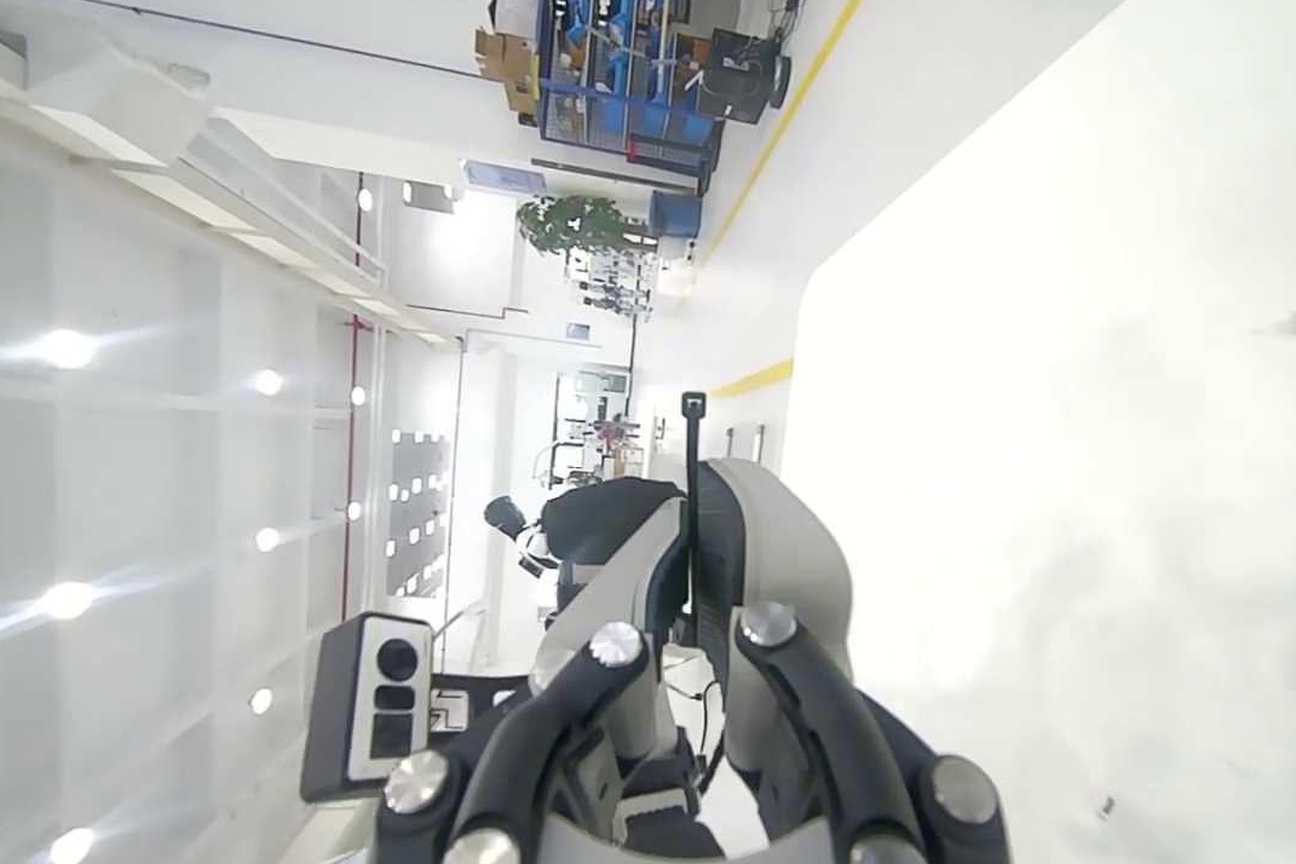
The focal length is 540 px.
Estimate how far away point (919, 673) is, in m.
0.372
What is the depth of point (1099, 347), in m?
0.260
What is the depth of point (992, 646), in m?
0.307
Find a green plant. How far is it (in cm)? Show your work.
Location: (554, 223)
Opposite edges: (518, 224), (640, 224)
Size in the image = 640 - 518 = 122 px
Real size ≈ 118.1 cm
Distance from the camera = focal length * real size / size in the image = 540 * 118.1 / 122 = 522.7 cm
